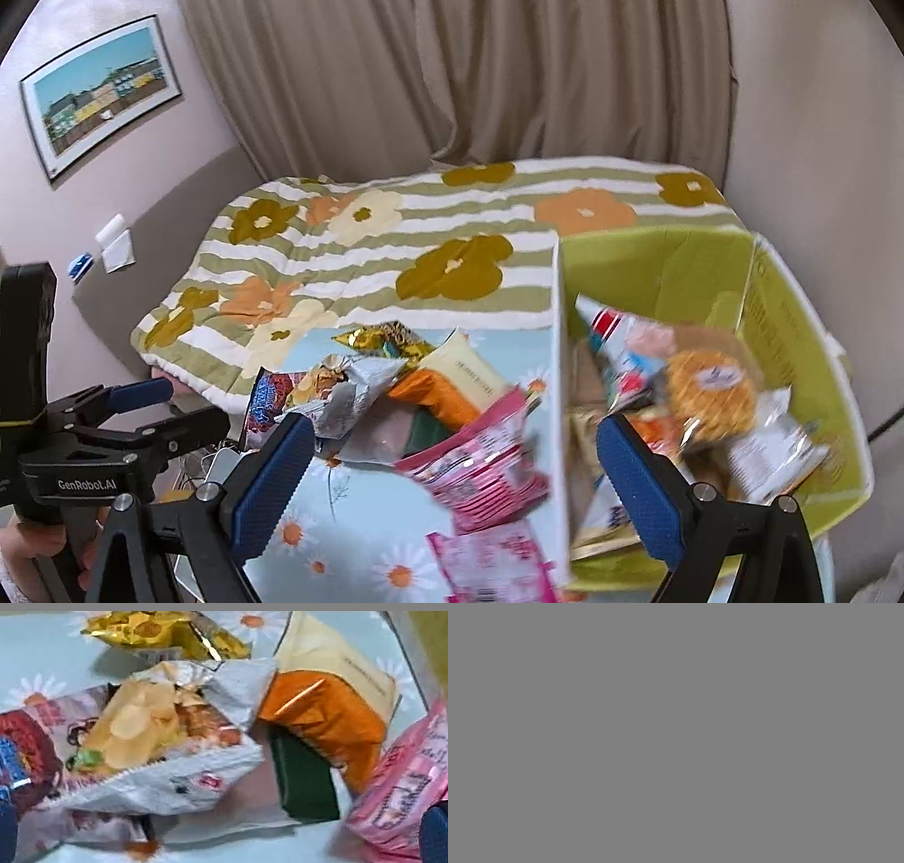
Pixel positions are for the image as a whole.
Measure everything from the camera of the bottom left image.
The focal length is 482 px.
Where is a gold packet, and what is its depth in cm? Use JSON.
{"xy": [160, 627], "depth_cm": 33.7}
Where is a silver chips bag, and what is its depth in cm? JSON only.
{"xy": [141, 741], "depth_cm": 24.5}
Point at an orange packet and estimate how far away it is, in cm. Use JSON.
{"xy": [320, 719], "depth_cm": 31.8}
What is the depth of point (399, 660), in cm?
42.7
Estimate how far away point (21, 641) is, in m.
0.383
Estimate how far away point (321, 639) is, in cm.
33.8
